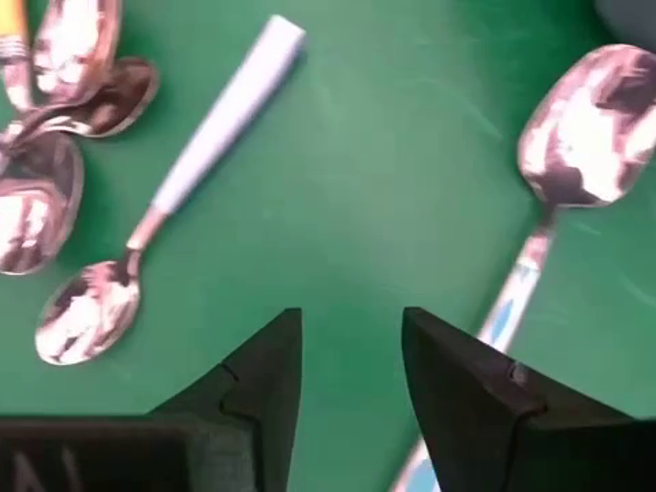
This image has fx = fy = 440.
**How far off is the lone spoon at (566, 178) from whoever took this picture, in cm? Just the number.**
16.0

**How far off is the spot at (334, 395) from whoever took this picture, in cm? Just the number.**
16.8

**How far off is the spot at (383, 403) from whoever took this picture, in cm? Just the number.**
16.7

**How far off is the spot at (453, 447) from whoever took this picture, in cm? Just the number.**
7.9

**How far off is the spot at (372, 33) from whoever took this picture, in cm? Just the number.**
17.7

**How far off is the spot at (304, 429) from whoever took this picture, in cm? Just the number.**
16.7

